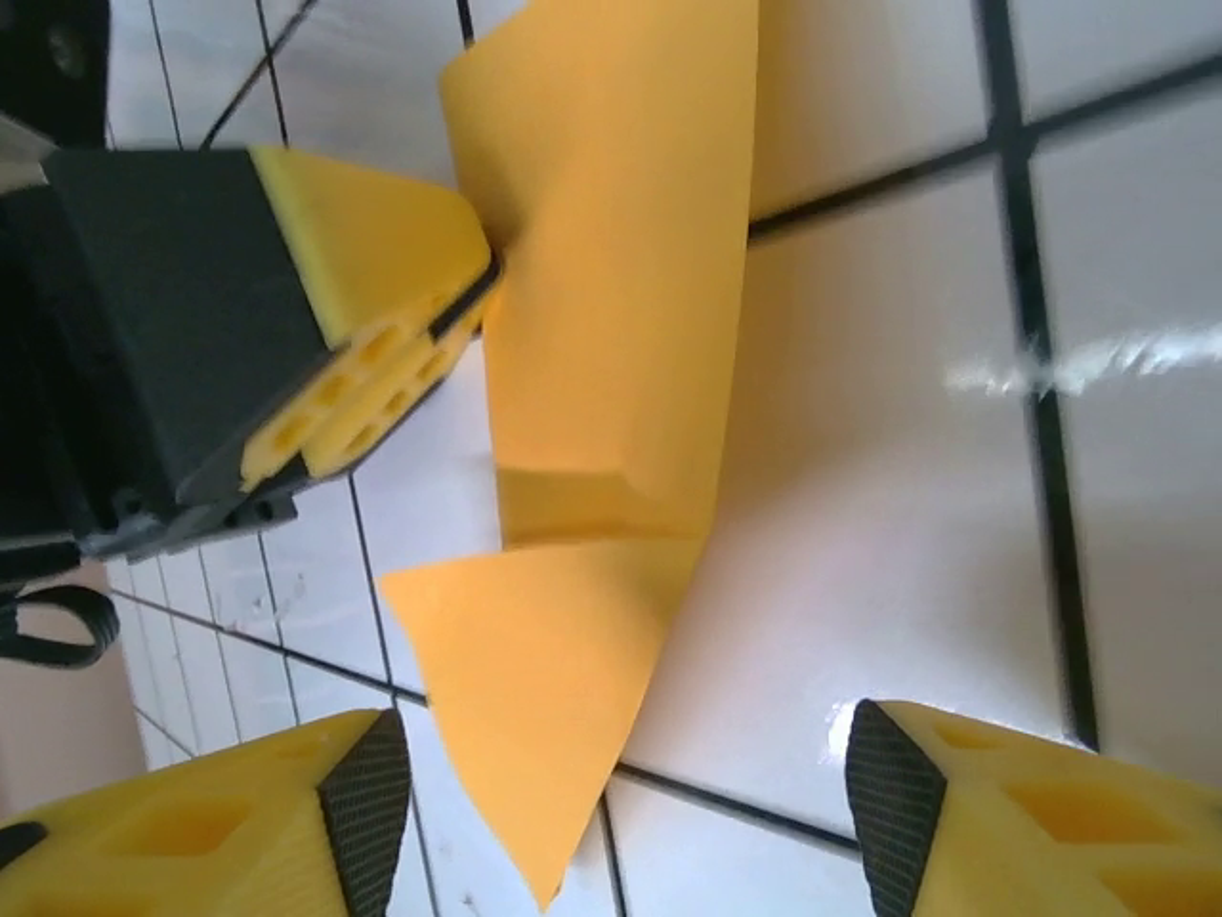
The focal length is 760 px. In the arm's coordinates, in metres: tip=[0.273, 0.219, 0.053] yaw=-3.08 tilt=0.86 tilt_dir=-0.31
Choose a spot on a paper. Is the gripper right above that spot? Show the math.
Paper: pixel (600, 115)
Where the gripper would land: (816, 644)
Error right in the image ≈ -0.042 m
Error up in the image ≈ 0.088 m
Image right, in the arm's axes = (cos(yaw), sin(yaw)) = (cos(-3.08), sin(-3.08)) = (-0.998, -0.062)
Image up, in the arm's axes = (-sin(yaw), cos(yaw)) = (0.062, -0.998)
Move = error right * image right + error up * image up = -0.042 * (-0.998, -0.062) + 0.088 * (0.062, -0.998) = (0.047, -0.085) m
Target = tip + move = (0.273, 0.219) + (0.047, -0.085) = (0.320, 0.134) m
Length of the move = sqrt(0.047^2 + (-0.085)^2) = 0.097 m
Lined up (within 0.02 m)? 0.097 >= 0.02, so no
